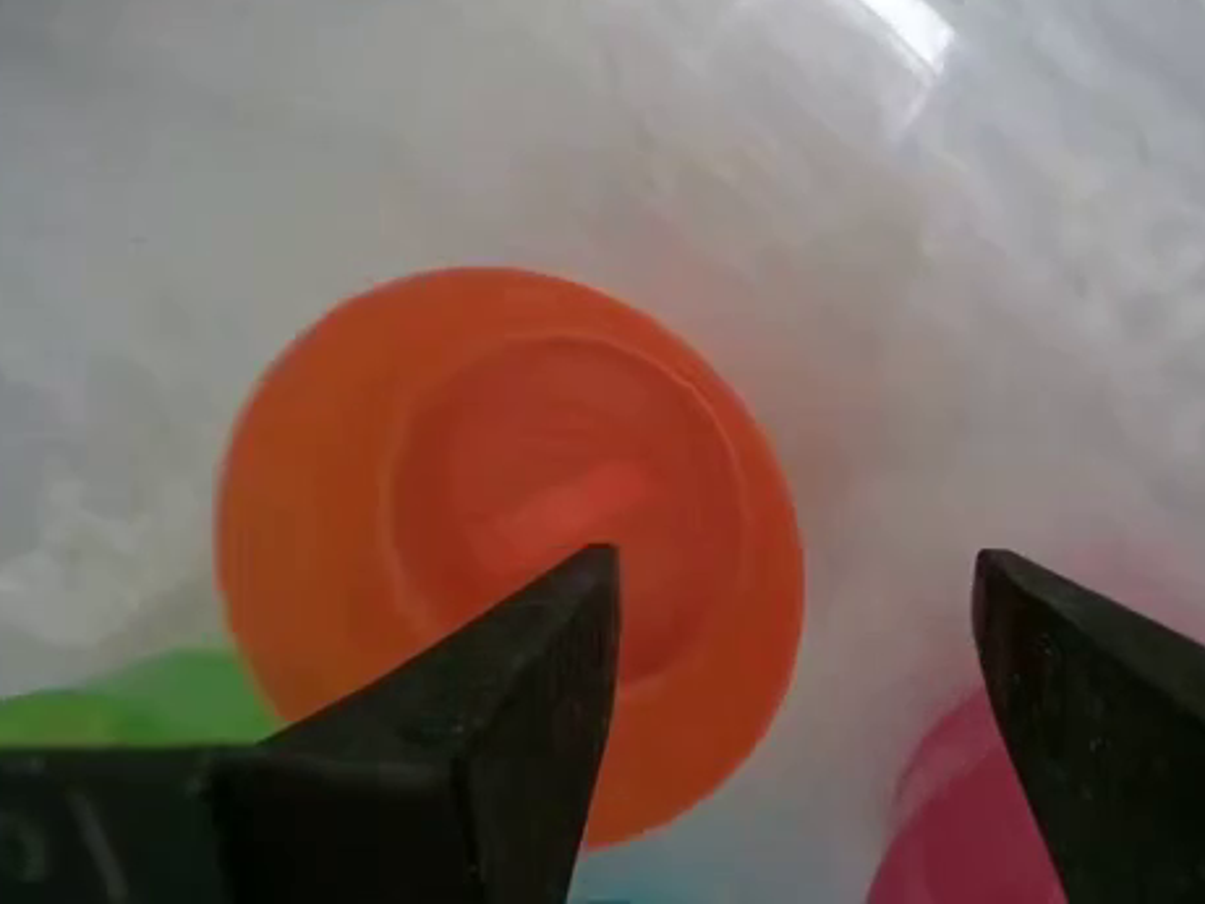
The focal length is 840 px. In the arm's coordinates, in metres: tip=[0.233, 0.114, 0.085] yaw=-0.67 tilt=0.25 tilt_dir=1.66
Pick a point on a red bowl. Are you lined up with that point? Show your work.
Red bowl: pixel (505, 529)
Going straight down, the gripper lands at: (838, 441)
Error right in the image ≈ -0.084 m
Error up in the image ≈ -0.023 m
Image right, in the arm's axes = (cos(yaw), sin(yaw)) = (cos(-0.67), sin(-0.67)) = (0.784, -0.621)
Image up, in the arm's axes = (-sin(yaw), cos(yaw)) = (0.621, 0.784)
Move = error right · image right + error up · image up = -0.084 · (0.784, -0.621) + (-0.023) · (0.621, 0.784) = (-0.080, 0.034) m
Goal = tip + move = (0.233, 0.114) + (-0.080, 0.034) = (0.153, 0.148) m
Length of the move = √((-0.080)² + 0.034²) = 0.087 m
Lined up (within 0.02 m)? 0.087 ≥ 0.02, so no
